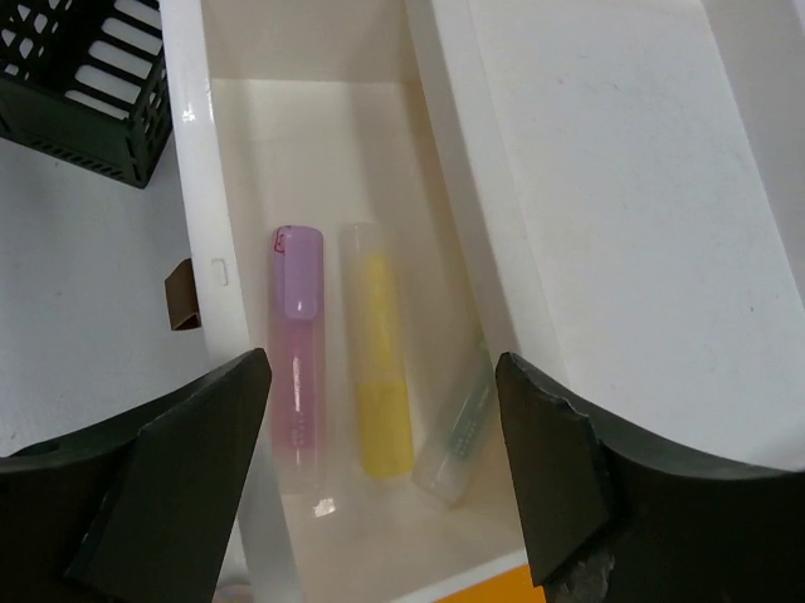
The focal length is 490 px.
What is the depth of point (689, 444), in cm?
20.1
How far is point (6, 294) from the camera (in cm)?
32.3
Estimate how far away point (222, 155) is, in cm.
17.0
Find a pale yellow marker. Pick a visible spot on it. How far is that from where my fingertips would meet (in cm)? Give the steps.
Where the fingertips would meet: at (381, 363), depth: about 14.9 cm
Pale yellow marker: at (370, 294), depth: about 23.4 cm
Ahead = object depth - fingertip depth = 23.4 - 14.9 = 8.5 cm
Right of the fingertips: about -0.9 cm
Down from the fingertips: about -2.3 cm
Total distance = sqrt(ahead^2 + right^2 + down^2) = sqrt(8.5^2 + (-0.9)^2 + (-2.3)^2) = 8.9 cm
